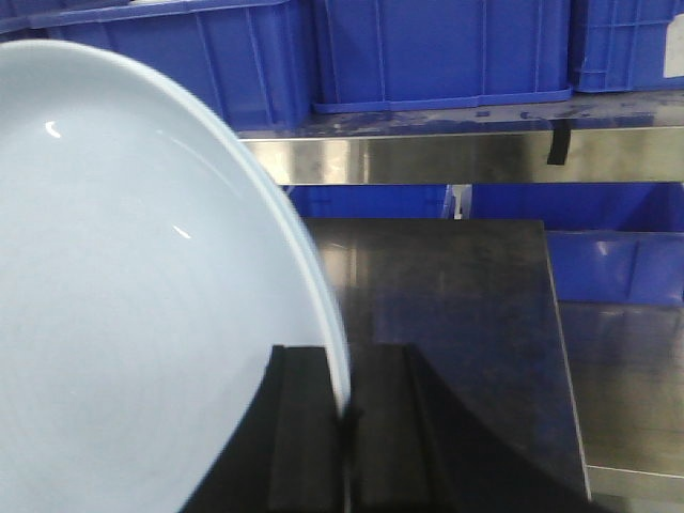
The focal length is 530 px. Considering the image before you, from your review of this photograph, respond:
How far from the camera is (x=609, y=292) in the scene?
41.04 inches

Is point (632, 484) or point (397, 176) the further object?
point (632, 484)

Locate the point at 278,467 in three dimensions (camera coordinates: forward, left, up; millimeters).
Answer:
(79, 9, -34)

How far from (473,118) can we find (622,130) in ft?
0.55

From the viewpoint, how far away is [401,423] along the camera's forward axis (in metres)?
0.09

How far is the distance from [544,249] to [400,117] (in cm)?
26.1

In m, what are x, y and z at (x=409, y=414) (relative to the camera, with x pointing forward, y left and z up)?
(0.091, -0.012, -0.030)

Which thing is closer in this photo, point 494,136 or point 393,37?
point 494,136

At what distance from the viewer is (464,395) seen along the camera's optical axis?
372 millimetres

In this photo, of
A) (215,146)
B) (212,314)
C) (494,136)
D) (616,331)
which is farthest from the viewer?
(616,331)

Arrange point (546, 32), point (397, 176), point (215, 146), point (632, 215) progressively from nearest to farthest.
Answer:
point (215, 146), point (397, 176), point (546, 32), point (632, 215)

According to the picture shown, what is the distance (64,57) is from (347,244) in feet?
1.51

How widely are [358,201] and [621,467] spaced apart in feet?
2.64

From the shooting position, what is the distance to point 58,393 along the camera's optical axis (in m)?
0.17

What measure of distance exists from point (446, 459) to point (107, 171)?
12.9cm

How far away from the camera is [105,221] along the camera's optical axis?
16.2 centimetres

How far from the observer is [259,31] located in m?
0.64

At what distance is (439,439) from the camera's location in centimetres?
8.2

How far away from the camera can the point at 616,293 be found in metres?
1.04

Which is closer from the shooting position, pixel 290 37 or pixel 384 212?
pixel 290 37

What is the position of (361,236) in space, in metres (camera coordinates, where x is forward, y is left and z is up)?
(0.600, -0.023, 0.003)

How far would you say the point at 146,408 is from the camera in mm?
162

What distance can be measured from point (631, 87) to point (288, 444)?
28.55 inches
